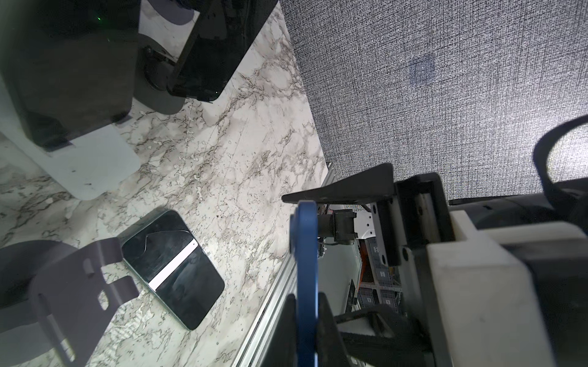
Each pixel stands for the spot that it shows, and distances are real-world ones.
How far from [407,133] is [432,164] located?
0.14 m

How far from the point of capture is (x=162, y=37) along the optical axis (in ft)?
0.91

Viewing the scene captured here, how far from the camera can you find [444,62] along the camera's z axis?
22.41 inches

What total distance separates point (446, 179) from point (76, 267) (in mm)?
889

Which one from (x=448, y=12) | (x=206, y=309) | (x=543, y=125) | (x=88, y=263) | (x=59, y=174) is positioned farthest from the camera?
(x=543, y=125)

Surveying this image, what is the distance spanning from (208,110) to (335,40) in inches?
19.53

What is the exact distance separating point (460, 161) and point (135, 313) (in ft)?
2.85

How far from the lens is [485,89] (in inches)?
22.39

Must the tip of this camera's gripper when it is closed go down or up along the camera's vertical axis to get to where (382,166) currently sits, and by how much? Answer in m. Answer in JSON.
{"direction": "up", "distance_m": 0.064}

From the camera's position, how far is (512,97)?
556 mm

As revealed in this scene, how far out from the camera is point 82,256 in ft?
0.51

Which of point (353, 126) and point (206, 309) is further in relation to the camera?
point (353, 126)

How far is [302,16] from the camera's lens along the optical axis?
2.058ft

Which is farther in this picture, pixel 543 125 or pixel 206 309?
pixel 543 125

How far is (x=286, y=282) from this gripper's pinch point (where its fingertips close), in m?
0.42

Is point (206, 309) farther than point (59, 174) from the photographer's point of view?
Yes

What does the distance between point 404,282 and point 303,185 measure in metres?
0.46

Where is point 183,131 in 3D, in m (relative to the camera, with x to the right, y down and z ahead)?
(-0.170, -0.076, 0.293)

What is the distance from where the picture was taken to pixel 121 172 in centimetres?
22.2

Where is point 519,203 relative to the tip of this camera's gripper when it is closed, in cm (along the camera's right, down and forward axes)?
(15.2, -4.1, 4.9)

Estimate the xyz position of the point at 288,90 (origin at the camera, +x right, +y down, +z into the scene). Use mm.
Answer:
(-40, -255, 570)

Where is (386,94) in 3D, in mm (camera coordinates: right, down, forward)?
(266, -282, 658)

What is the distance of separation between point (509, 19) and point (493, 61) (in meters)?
0.08

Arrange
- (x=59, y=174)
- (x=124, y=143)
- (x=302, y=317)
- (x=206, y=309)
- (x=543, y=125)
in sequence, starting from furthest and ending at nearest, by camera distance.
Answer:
(x=543, y=125)
(x=206, y=309)
(x=124, y=143)
(x=59, y=174)
(x=302, y=317)

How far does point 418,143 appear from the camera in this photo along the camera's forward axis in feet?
2.29

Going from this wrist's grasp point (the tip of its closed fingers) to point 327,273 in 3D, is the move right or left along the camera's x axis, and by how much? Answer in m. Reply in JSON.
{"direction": "right", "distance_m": 0.083}

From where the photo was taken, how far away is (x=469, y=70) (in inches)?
22.09
